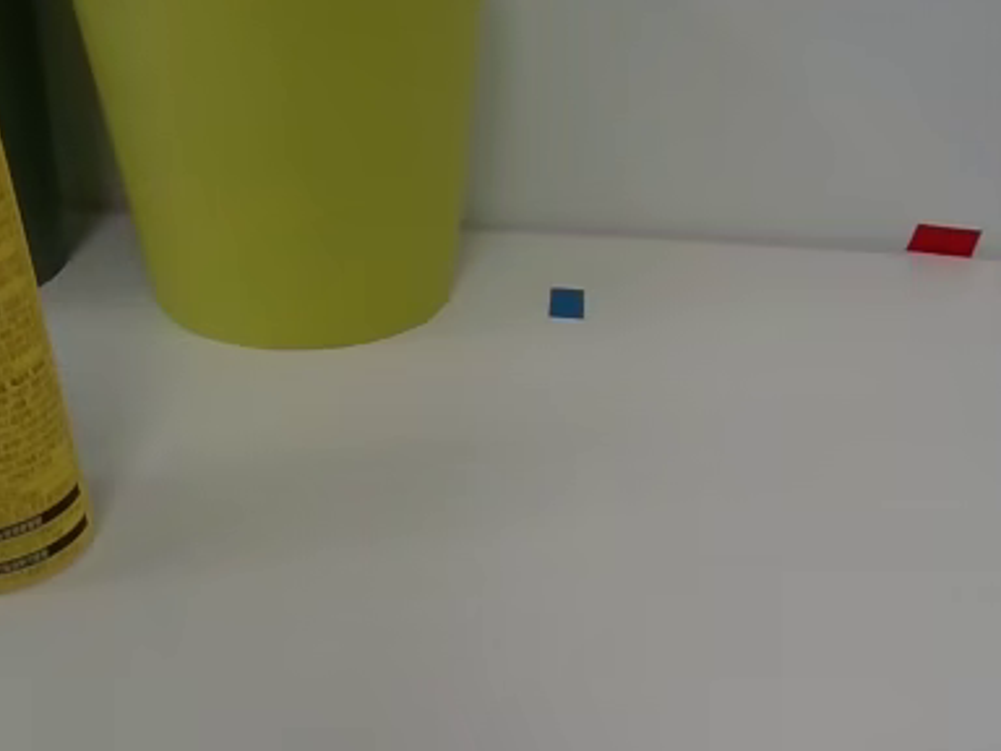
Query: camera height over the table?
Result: The lens's height over the table is 23.4 cm.
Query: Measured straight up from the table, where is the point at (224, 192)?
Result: Relative to the table, the height of the point at (224, 192) is 7.8 cm.
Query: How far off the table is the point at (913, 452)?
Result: Measured up from the table, the point at (913, 452) is at 0.0 cm.
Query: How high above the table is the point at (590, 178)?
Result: Measured up from the table, the point at (590, 178) is at 3.6 cm.
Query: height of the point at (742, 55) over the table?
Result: The point at (742, 55) is 11.3 cm above the table.
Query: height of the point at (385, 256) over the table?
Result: The point at (385, 256) is 4.5 cm above the table.
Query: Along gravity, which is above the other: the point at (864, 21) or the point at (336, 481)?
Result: The one that's higher is the point at (864, 21).
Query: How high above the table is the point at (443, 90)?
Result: Measured up from the table, the point at (443, 90) is at 11.7 cm.
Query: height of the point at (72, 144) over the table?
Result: Measured up from the table, the point at (72, 144) is at 4.6 cm.
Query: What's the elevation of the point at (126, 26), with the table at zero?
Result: Relative to the table, the height of the point at (126, 26) is 14.3 cm.
